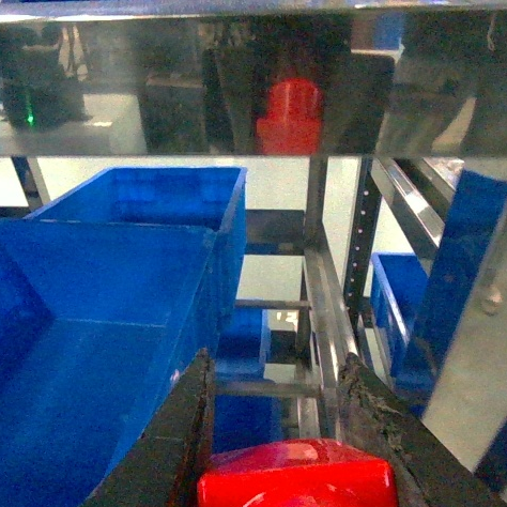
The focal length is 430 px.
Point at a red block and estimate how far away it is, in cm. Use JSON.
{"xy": [321, 475], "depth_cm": 6.9}
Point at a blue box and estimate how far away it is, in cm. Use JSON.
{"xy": [43, 337], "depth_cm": 61.9}
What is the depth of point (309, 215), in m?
0.94
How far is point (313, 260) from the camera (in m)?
0.85
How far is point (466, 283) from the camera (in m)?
0.15
